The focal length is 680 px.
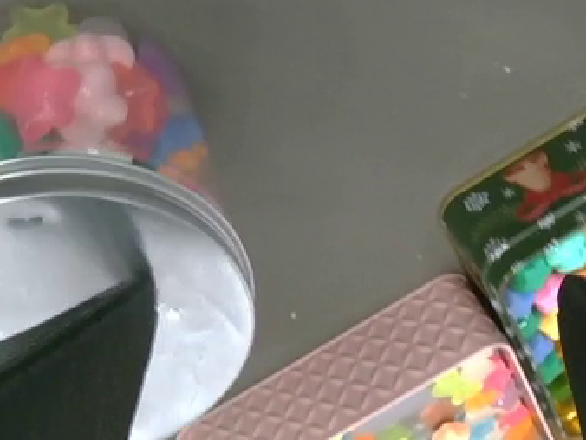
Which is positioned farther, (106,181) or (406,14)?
(406,14)

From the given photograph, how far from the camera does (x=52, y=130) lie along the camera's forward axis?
17.1cm

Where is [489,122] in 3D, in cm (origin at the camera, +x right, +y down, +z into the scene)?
(8.6, -4.3, 28.7)

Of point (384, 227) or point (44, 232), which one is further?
point (384, 227)

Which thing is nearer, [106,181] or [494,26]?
[106,181]

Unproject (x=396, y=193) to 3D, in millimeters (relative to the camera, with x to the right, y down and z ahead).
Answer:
(46, -12, 297)

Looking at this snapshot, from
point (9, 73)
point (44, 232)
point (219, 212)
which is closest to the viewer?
point (44, 232)

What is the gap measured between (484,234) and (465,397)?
153 mm

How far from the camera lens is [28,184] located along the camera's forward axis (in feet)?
0.455

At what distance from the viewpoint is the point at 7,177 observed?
14.1 centimetres

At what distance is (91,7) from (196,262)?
0.107 metres

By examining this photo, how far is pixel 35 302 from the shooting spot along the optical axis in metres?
0.141

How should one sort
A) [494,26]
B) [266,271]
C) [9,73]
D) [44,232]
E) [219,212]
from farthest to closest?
[266,271] > [494,26] > [9,73] > [219,212] > [44,232]

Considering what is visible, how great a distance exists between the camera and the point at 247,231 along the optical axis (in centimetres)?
28.7

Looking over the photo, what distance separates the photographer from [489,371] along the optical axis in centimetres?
38.4

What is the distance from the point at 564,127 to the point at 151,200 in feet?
0.724

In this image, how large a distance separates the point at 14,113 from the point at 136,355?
7.2 centimetres

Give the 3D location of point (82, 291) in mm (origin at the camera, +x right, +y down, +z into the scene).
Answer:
(-42, 14, 142)

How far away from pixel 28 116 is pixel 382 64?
5.21 inches

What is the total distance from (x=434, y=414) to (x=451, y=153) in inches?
7.28

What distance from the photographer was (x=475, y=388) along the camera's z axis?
0.393 meters

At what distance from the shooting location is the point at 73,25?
0.700 ft

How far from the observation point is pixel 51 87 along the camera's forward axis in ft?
0.583
